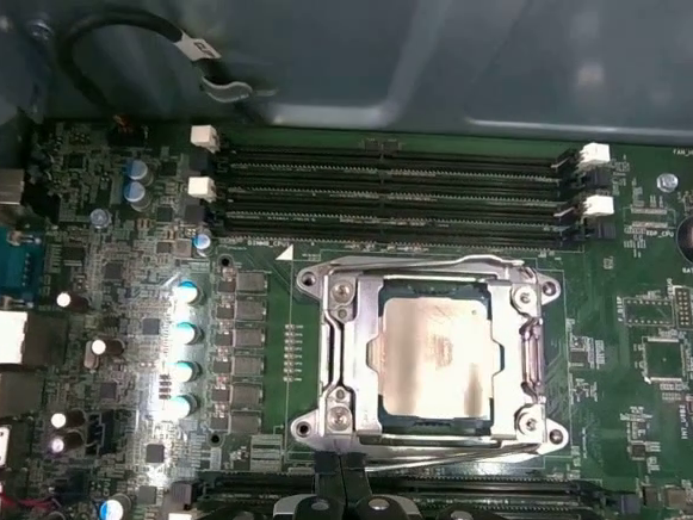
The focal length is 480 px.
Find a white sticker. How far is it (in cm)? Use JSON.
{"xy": [196, 48], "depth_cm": 15.0}
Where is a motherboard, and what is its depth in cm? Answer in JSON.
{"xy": [204, 257], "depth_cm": 18.2}
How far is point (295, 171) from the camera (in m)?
0.19
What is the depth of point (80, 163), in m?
0.19
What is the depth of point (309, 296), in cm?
18.1
